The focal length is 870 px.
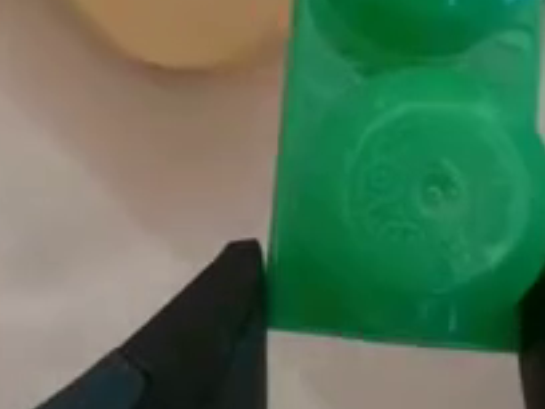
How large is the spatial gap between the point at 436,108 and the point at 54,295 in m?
0.170

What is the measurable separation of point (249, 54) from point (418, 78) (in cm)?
18.0

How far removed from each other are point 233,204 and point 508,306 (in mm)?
164

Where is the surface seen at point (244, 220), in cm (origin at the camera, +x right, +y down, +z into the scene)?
(-0.8, 0.4, 25.1)

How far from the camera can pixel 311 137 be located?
3.61 inches

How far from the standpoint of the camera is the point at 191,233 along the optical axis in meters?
0.247

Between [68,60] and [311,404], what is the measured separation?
124 mm

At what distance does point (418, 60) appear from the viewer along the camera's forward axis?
0.100 meters

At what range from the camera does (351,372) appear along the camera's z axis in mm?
240

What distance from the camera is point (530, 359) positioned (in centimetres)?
9.5

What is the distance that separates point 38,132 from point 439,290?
187mm

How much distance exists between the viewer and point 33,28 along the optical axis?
0.863 feet

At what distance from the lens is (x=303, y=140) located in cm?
9.9

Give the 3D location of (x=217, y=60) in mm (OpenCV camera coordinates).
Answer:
(-16, -43, 257)

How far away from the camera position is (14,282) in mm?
237

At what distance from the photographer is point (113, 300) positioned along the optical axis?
0.238 m

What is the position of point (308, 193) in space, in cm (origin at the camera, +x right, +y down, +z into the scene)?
(0.4, -0.1, 9.1)
